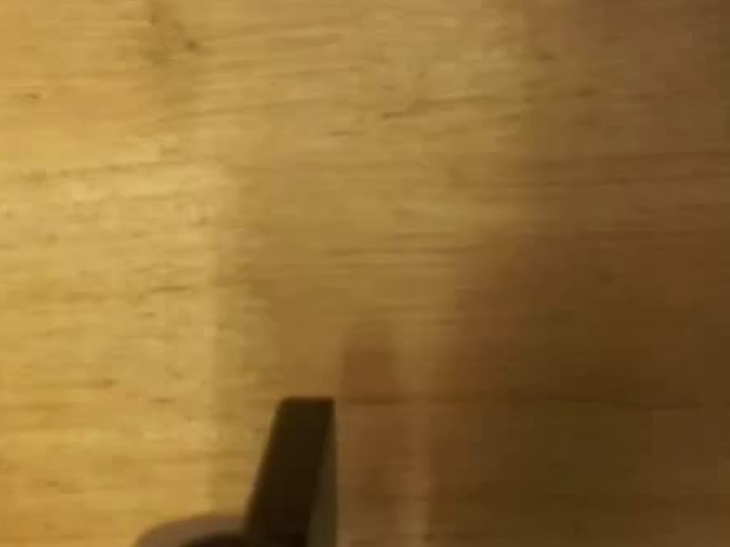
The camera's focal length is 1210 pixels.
Operator: Is the gap between the camera and point 66,269 smaller than 500 millimetres? True or false?
Robot: true
Operator: Kindly provide the distance between point 0,272 and point 618,419.
Robot: approximately 108 millimetres
Operator: I want to know how far point 371,448 is from the camera.
Robot: approximately 205 millimetres
Operator: i need the depth for point 0,272
Robot: approximately 212 millimetres
Operator: Estimate, in the real 3D scene, the distance from point 211,302 to point 66,269.
Robot: approximately 26 millimetres
Operator: How far does point 211,302 lie from the point of view of this shot?
Robot: approximately 206 millimetres
